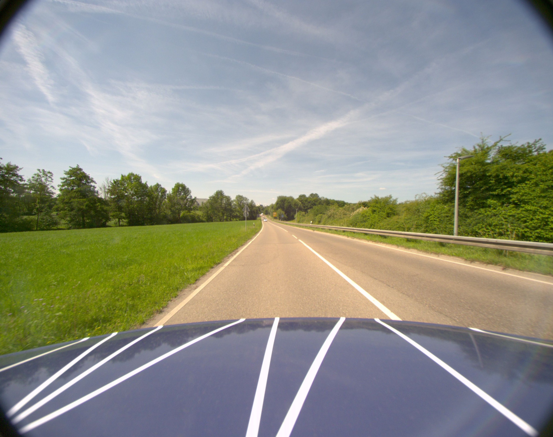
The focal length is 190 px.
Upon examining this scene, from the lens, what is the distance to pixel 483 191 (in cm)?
1045

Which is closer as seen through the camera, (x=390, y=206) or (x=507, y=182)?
(x=507, y=182)

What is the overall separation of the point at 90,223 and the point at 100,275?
61.5 meters

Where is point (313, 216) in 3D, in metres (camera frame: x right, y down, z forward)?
(8.85, -1.14, 48.10)

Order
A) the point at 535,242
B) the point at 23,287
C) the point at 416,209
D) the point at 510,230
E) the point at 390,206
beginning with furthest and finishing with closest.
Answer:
the point at 390,206
the point at 416,209
the point at 510,230
the point at 535,242
the point at 23,287

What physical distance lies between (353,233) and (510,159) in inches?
369

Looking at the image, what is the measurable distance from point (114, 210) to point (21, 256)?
202 feet

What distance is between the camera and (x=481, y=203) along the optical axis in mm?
10467

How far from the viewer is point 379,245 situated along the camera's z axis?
36.9 ft

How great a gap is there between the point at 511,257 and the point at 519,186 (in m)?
5.79

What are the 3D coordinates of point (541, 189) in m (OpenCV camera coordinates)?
(11.04, -1.31, 8.11)

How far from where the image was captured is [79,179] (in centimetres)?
4864

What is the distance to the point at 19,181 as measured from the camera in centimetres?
3764

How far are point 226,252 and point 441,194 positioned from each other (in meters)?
14.3

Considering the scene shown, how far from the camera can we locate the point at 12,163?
36.8 meters

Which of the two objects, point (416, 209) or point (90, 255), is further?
point (416, 209)

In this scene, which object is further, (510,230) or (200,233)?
(200,233)

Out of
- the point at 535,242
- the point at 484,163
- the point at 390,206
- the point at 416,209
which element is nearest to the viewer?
the point at 535,242

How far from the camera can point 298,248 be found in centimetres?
1045

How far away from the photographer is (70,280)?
16.6ft

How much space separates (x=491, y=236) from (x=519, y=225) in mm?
1297

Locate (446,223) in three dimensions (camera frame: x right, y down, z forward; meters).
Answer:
(10.88, 0.20, 12.55)

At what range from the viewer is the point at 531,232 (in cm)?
843
